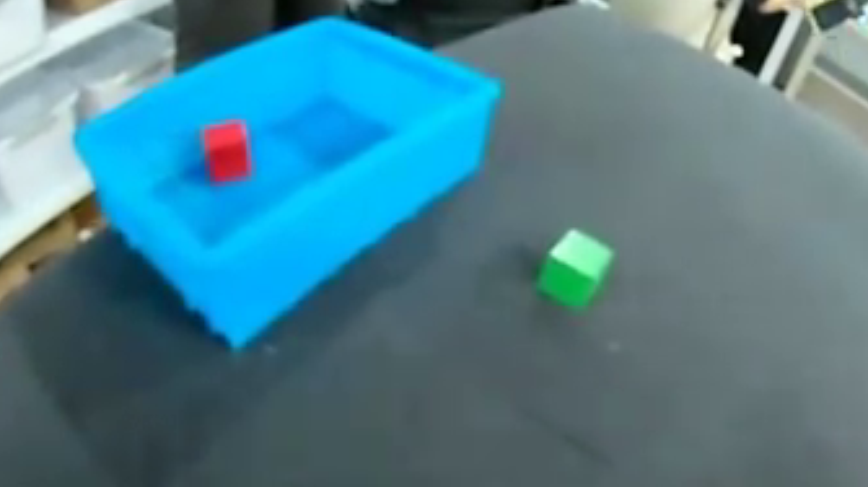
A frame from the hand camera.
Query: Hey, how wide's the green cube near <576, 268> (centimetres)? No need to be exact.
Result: 4 cm.
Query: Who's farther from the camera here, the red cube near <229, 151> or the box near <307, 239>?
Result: The red cube.
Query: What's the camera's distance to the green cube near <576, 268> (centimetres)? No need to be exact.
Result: 30 cm.
